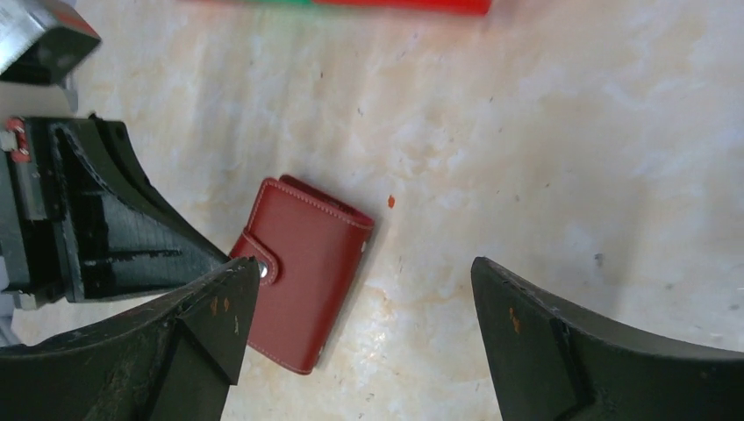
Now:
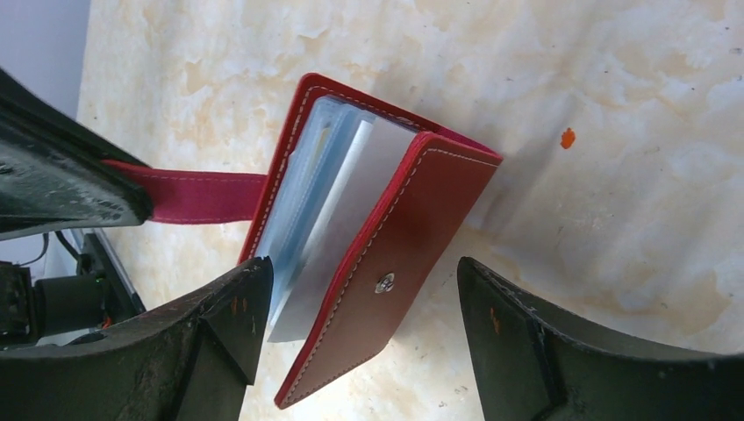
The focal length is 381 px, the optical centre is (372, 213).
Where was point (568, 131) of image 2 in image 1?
[390, 197]
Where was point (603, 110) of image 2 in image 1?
[404, 181]
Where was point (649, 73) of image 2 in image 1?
[419, 157]
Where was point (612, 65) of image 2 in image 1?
[402, 156]
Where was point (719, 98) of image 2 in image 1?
[452, 164]
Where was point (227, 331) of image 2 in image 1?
on the gripper
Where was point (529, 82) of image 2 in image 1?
[364, 173]
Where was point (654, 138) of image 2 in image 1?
[431, 191]
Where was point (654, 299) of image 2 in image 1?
[456, 285]
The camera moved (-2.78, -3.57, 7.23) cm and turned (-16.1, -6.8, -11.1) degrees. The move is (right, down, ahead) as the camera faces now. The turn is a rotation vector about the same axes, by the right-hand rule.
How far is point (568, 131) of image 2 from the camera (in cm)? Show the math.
Same point in image 1: (390, 197)
Lens distortion: small
With the camera's turn undone = (390, 197) rotated by (16.1, 6.8, 11.1) degrees = (452, 94)
Parallax in x = 452 - 568 = -116 px
Pixels from centre = 452 - 372 = 80 px
Depth = (focal length * move right - pixels from centre * move ahead) / parallax = (381 * (-2.78) - 80 * 7.23) / (-116) = (-1059.18 - 578.4) / (-116) = -1637.58 / (-116) = 14.1 cm
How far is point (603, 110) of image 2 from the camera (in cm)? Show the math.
Same point in image 1: (404, 181)
Lens distortion: small
With the camera's turn undone = (404, 181) rotated by (16.1, 6.8, 11.1) degrees = (471, 79)
Parallax in x = 471 - 603 = -132 px
Pixels from centre = 471 - 372 = 99 px
Depth = (focal length * move right - pixels from centre * move ahead) / parallax = (381 * (-2.78) - 99 * 7.23) / (-132) = (-1059.18 - 715.77) / (-132) = -1774.95 / (-132) = 13.4 cm
